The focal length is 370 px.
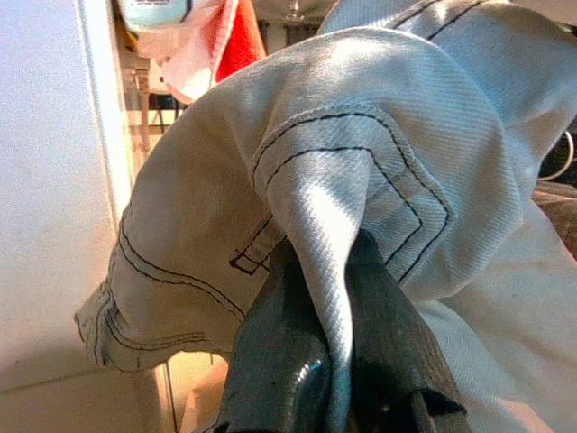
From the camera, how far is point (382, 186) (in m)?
0.08

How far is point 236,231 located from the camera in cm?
11.3

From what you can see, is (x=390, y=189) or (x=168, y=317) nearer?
(x=390, y=189)

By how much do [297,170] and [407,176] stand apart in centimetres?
3.1

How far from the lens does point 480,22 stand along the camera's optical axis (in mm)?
94

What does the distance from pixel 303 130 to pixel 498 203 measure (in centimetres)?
5.5

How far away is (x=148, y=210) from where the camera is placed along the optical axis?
0.405 ft

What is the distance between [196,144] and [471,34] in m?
0.08

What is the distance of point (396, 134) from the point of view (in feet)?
0.26

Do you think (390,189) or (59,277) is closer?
(390,189)

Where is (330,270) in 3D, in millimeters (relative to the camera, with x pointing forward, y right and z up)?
(61, 6, -9)

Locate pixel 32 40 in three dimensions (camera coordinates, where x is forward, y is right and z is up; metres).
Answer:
(0.187, -0.134, 0.092)

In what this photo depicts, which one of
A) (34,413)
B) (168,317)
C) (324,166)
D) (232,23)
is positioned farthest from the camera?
(232,23)

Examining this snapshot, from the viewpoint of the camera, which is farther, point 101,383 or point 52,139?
point 101,383

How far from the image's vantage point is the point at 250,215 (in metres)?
0.11

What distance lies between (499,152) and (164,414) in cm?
30.0

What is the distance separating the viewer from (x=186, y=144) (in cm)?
10.7

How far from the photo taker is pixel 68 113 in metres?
0.20

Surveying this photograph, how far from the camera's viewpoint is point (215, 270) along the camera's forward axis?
12.6cm

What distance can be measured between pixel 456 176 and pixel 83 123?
0.668 ft

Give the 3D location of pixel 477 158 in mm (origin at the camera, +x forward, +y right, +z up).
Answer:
(86, 44, 14)

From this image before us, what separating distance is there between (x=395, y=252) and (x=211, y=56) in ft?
1.03

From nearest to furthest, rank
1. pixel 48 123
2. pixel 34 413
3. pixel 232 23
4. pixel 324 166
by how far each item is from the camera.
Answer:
1. pixel 324 166
2. pixel 48 123
3. pixel 34 413
4. pixel 232 23
